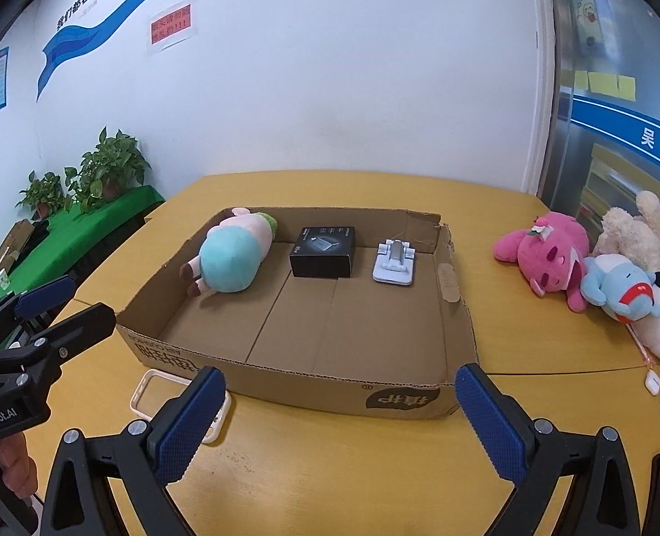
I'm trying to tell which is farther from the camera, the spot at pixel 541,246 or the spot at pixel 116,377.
The spot at pixel 541,246
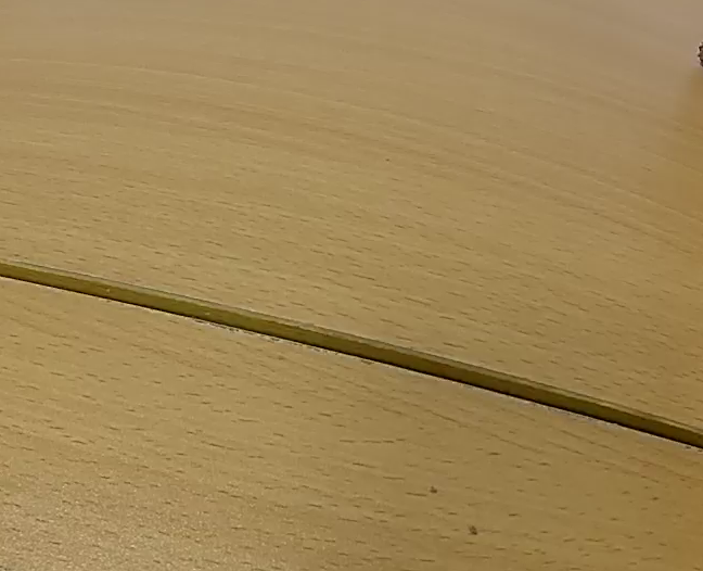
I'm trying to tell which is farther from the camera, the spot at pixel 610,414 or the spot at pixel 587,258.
The spot at pixel 587,258
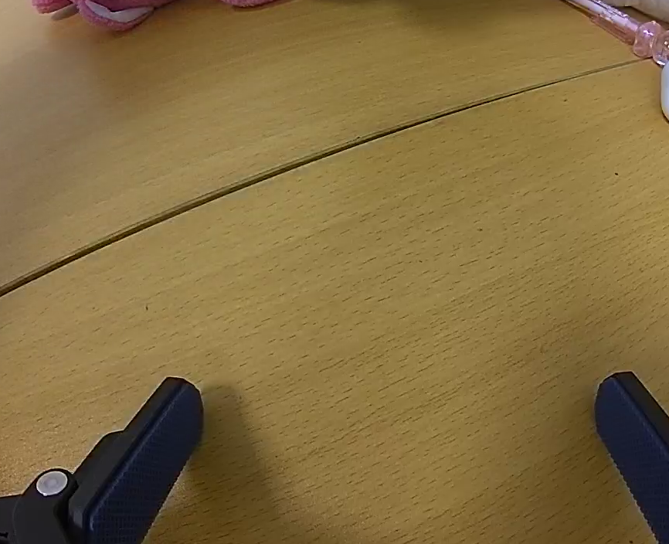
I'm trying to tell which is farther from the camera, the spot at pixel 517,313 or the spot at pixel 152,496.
The spot at pixel 517,313
